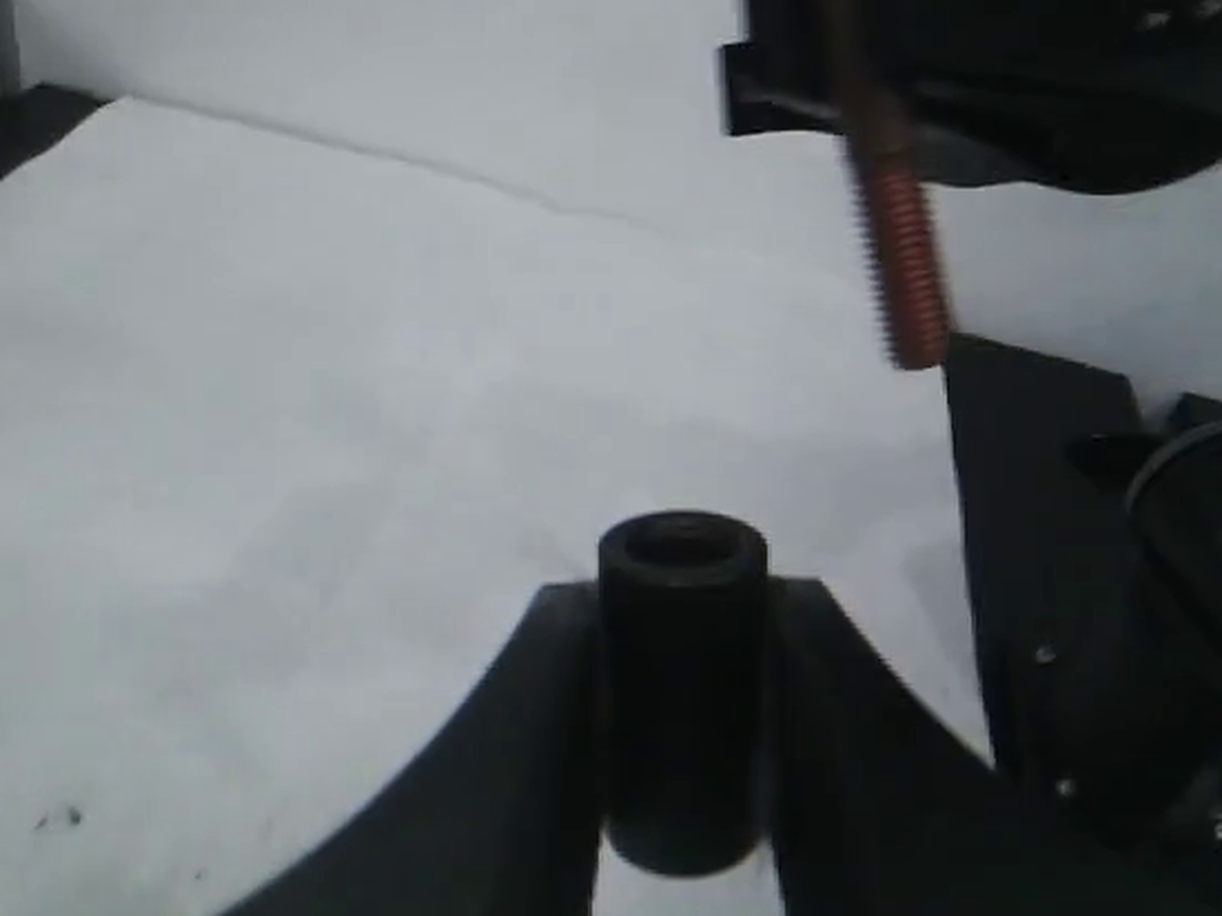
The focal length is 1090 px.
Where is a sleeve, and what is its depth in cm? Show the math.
Pixel: (681, 726)
Opposite edges: (680, 510), (697, 876)
Size in pixels = sqrt((697 - 680)^2 + (876 - 510)^2) = 366 px
Real size ≈ 3.5 cm
Depth = focal length * real size / size in pixels = 1090 * 3.5 / 366 = 10.4 cm
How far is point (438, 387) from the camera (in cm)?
62.0
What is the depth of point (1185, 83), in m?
0.173
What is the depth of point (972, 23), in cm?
17.6
